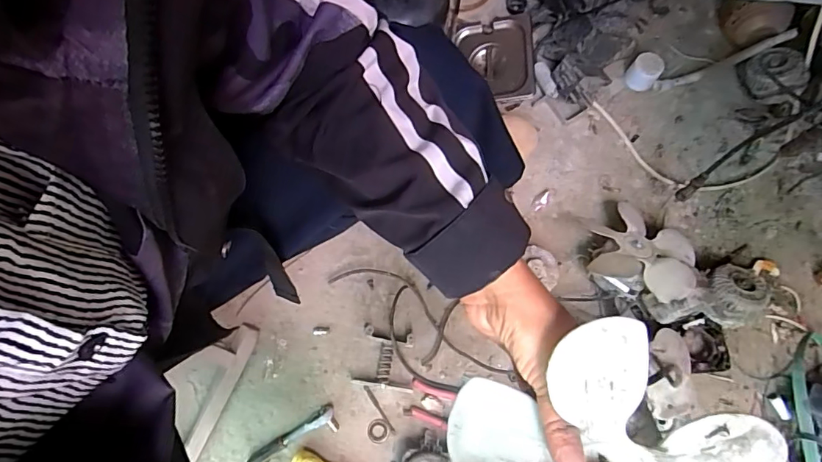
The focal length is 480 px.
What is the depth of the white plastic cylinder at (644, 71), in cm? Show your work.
Edge pixels: (657, 53), (631, 89)
Physical span ≈ 7.9 cm
Span in the image = sqrt((657 - 631)^2 + (89 - 53)^2) = 44 px
Depth = focal length * physical span / span in the image = 480 * 7.9 / 44 = 86.2 cm
